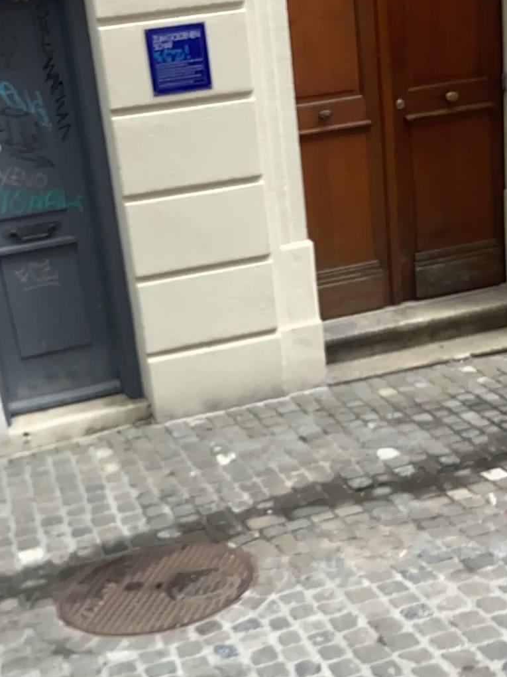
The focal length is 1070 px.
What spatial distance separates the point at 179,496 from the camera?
14.5 feet

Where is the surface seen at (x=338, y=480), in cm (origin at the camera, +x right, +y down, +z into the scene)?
(35, 58, 433)

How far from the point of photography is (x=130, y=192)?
4.96m

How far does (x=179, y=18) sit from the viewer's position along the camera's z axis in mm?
4924

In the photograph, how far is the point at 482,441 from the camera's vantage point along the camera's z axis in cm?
459

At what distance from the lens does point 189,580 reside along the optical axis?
12.1ft

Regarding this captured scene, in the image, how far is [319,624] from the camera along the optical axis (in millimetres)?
3236

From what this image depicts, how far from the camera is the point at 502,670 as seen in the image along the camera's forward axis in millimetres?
2821

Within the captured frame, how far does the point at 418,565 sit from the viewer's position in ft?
11.6

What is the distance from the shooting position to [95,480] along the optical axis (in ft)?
15.3

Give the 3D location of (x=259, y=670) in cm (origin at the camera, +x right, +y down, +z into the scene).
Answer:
(2, 96, 301)
